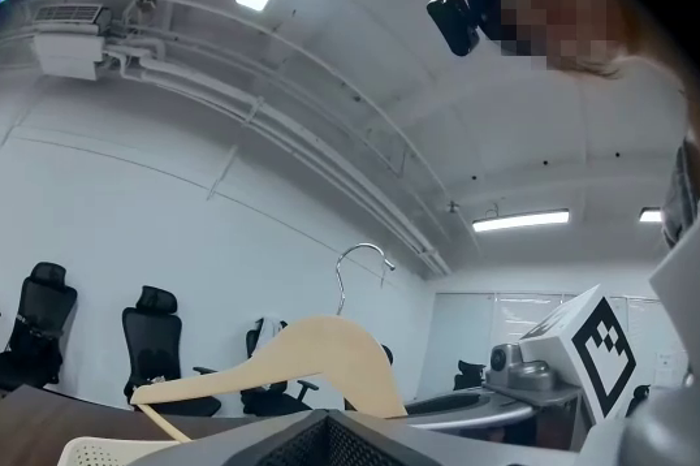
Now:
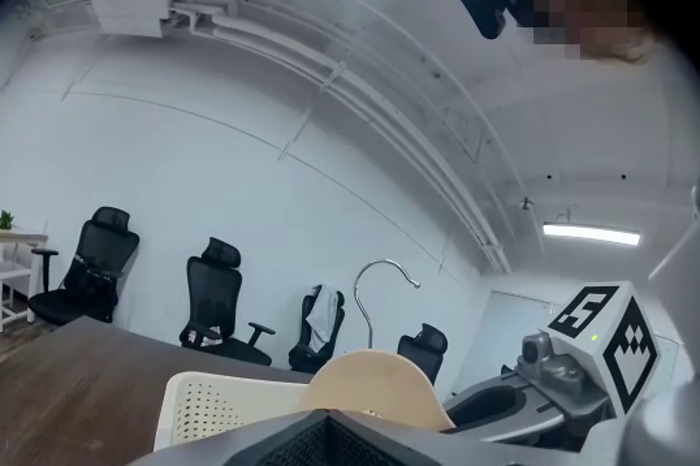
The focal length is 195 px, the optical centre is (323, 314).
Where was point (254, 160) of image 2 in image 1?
[183, 202]
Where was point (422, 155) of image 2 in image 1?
[346, 178]
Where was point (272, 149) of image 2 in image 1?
[200, 189]
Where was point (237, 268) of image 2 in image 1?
[175, 313]
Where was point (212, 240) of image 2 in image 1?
[145, 288]
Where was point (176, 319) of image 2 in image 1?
[119, 373]
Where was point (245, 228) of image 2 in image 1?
[179, 271]
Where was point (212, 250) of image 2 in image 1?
[147, 298]
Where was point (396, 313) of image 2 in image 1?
hidden
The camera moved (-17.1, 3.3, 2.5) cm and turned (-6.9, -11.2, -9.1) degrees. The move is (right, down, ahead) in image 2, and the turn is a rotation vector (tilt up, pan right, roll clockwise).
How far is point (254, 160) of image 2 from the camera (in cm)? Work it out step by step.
Same point in image 1: (183, 202)
Lens distortion: too large to triangulate
Estimated depth ≈ 141.6 cm
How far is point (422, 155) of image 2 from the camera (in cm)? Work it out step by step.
Same point in image 1: (346, 178)
Lens distortion: too large to triangulate
Estimated depth ≈ 153.8 cm
